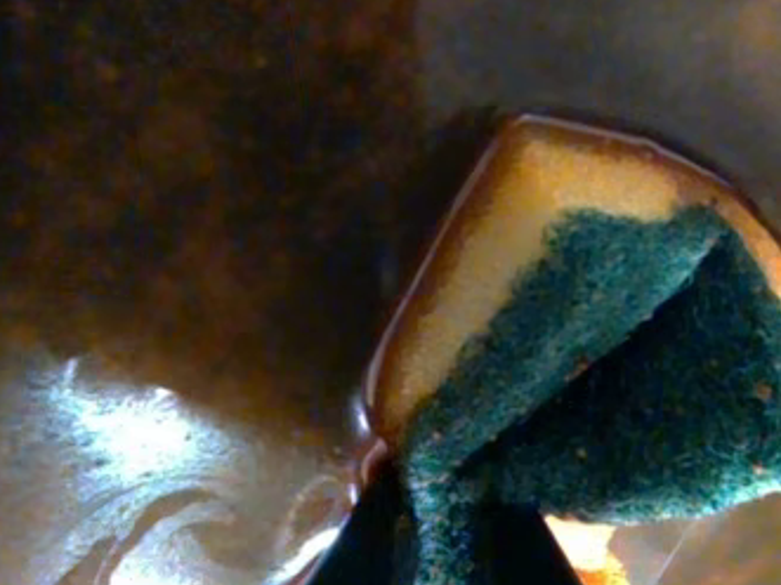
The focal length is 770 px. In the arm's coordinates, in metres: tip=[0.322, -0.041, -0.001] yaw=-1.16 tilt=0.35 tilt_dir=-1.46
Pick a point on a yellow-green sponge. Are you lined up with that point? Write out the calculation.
Yellow-green sponge: pixel (626, 357)
Going straight down, the gripper lands at: (414, 451)
Gap right in the image ≈ 0.023 m
Gap up in the image ≈ 0.020 m
Image right, in the arm's axes = (cos(yaw), sin(yaw)) = (cos(-1.16), sin(-1.16)) = (0.399, -0.917)
Image up, in the arm's axes = (-sin(yaw), cos(yaw)) = (0.917, 0.399)
Move = gap right · image right + gap up · image up = 0.023 · (0.399, -0.917) + 0.020 · (0.917, 0.399) = (0.028, -0.013) m
Target = tip + move = (0.322, -0.041) + (0.028, -0.013) = (0.350, -0.054) m
Distance to move = √(0.028² + (-0.013)²) = 0.031 m
Lined up (within 0.02 m)? 0.031 ≥ 0.02, so no
